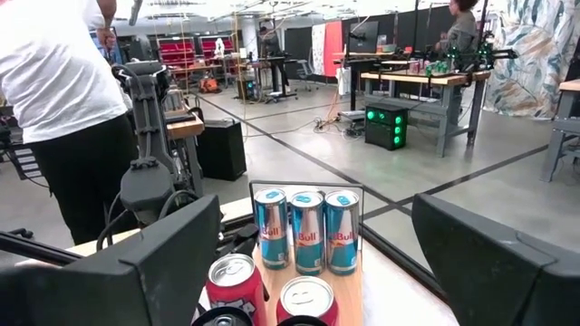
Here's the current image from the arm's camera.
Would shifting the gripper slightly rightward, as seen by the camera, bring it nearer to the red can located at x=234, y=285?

no

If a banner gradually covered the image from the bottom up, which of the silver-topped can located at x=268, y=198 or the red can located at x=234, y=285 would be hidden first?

the red can

